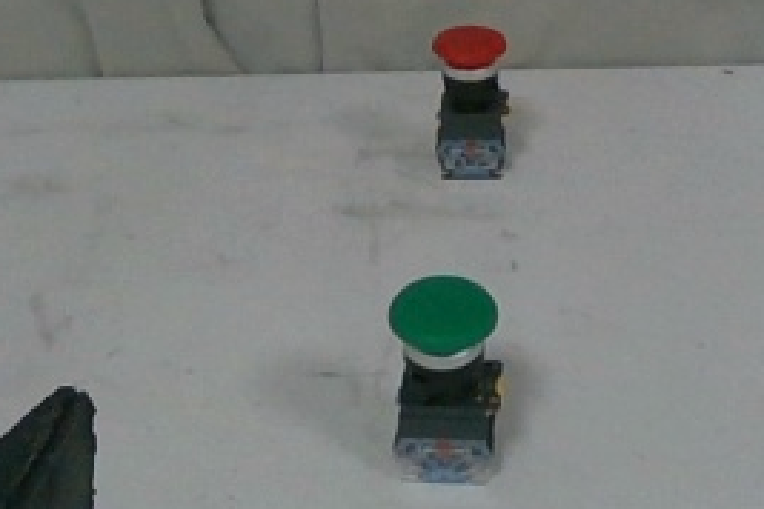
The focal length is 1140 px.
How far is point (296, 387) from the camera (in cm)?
47.2
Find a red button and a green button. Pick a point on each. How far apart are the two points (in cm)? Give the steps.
Red button: at (467, 50), depth ≈ 57.4 cm
Green button: at (442, 315), depth ≈ 39.6 cm
Difference across the image ≈ 10.7 cm
Depth difference = 57.4 - 39.6 = 17.8 cm
Straight-line distance = √(difference across the image² + depth difference²) = √(10.7² + 17.8²) = 20.8 cm
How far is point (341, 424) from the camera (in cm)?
45.4
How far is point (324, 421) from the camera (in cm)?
45.6
